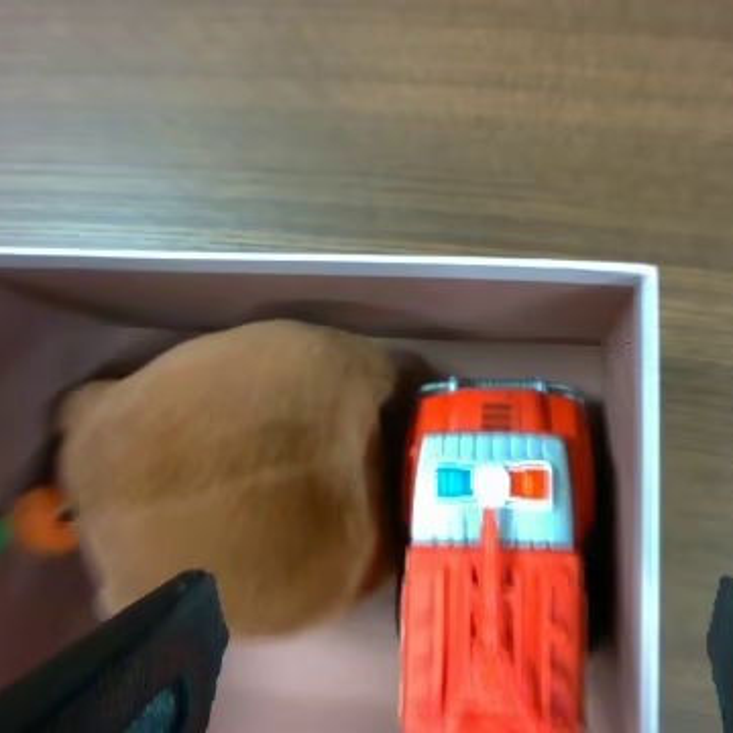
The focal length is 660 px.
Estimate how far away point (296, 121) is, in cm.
26.7
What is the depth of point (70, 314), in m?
0.222
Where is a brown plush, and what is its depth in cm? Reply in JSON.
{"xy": [218, 457], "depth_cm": 16.0}
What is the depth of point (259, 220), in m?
0.261
